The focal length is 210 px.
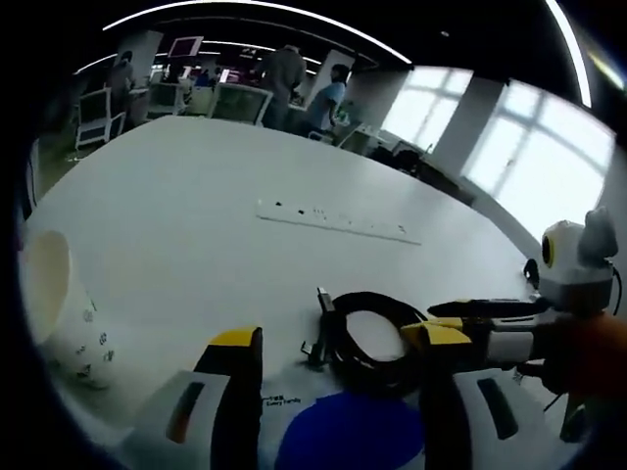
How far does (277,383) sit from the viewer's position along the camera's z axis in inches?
4.10

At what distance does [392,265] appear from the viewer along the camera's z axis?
0.274 metres

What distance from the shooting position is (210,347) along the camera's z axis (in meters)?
0.078

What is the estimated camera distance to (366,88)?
442.3 cm

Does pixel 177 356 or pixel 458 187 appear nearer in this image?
pixel 177 356

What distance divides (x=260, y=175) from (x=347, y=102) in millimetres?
6394

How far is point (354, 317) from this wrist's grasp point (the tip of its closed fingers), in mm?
64

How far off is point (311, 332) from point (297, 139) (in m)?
0.680

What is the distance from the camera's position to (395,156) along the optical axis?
7.764 feet

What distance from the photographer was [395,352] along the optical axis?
16.4 centimetres

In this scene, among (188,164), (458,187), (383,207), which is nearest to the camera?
(188,164)

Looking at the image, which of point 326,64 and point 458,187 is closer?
point 458,187

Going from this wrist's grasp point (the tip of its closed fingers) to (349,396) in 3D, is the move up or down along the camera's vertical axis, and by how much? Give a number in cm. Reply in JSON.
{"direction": "down", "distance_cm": 5.3}

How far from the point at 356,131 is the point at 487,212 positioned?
214.9cm

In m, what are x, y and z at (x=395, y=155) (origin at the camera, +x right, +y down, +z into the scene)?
(0.786, -1.106, 2.407)

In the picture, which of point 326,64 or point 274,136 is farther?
point 326,64

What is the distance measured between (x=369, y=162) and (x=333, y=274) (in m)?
0.711

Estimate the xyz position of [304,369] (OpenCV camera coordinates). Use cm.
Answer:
(-2.0, 8.5, 11.9)

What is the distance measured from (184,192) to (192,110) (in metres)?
4.204

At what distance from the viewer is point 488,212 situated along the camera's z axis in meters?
1.936

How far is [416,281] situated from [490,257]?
480 mm

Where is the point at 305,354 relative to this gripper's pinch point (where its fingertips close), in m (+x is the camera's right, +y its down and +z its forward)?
(-0.018, 0.030, 0.008)

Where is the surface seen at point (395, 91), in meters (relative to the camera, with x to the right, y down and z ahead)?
(1.354, -3.303, 3.539)

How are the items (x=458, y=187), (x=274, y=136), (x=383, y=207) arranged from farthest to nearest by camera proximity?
1. (x=458, y=187)
2. (x=274, y=136)
3. (x=383, y=207)

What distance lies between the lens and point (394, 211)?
0.443 metres

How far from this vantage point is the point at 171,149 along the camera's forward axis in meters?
0.296

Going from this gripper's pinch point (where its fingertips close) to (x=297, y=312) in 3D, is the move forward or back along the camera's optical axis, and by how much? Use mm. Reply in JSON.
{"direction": "forward", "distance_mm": 39}
